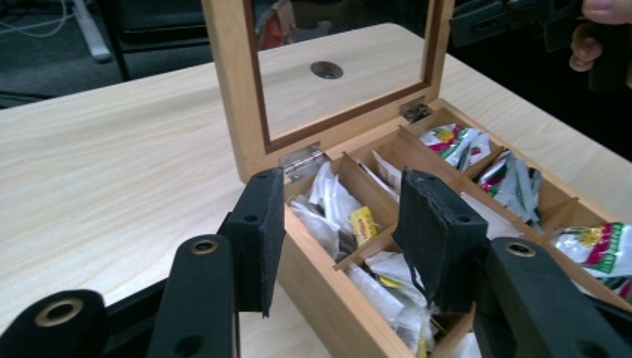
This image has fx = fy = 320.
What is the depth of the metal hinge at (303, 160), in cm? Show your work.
True size: about 2.0 cm
Endpoints: (298, 150), (310, 174)
Size in pixels = sqrt((310 - 298)^2 + (174 - 150)^2) = 27 px
Depth = focal length * true size / size in pixels = 320 * 2.0 / 27 = 23.7 cm
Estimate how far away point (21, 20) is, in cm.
156.9
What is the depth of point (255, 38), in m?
0.183
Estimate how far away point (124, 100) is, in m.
0.368
